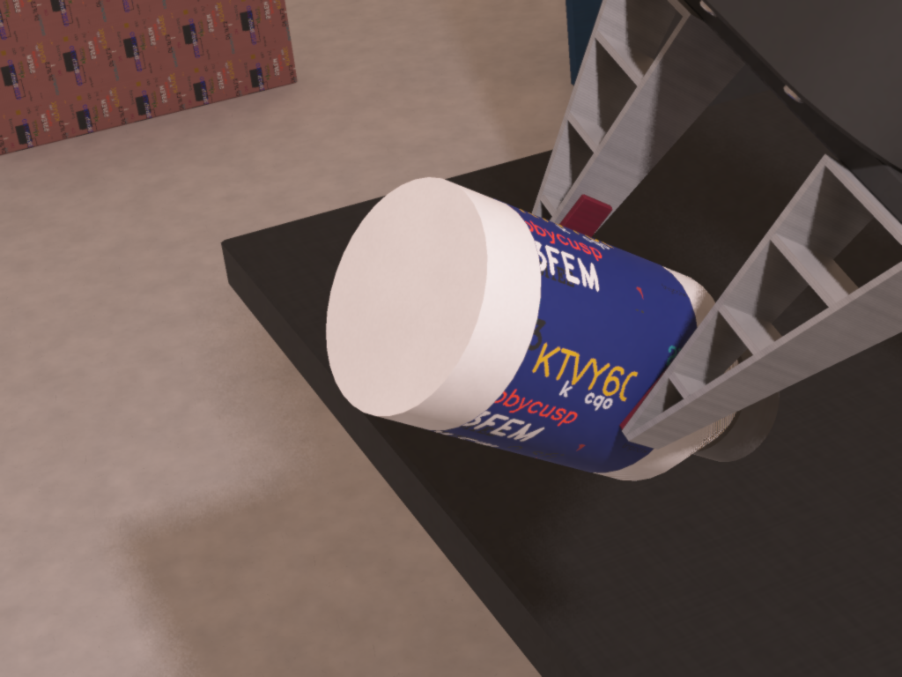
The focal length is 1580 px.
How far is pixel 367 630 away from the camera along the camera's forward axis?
1901mm

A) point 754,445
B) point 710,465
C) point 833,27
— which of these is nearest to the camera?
point 833,27

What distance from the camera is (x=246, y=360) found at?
2520 millimetres

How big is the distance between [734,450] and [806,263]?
8.5cm

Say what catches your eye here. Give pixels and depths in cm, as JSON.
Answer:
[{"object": "bottle", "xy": [516, 333], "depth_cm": 31.7}]

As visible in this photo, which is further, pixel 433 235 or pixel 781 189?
pixel 781 189

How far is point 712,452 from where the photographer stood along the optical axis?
387mm

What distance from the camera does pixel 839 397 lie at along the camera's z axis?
681 mm

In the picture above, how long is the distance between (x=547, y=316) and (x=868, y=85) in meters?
0.077

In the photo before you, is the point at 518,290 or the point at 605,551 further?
the point at 605,551

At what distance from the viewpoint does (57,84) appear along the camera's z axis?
341.9cm

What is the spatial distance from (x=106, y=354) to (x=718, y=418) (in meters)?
2.331

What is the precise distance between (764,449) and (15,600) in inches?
61.48

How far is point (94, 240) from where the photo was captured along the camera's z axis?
2990 mm

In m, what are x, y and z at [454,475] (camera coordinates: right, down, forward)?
(0.001, 0.057, 0.658)

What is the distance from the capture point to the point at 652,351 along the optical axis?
0.342 m

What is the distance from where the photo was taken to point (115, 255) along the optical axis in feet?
9.582

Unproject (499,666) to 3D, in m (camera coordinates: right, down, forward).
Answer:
(0.056, 0.378, 1.821)
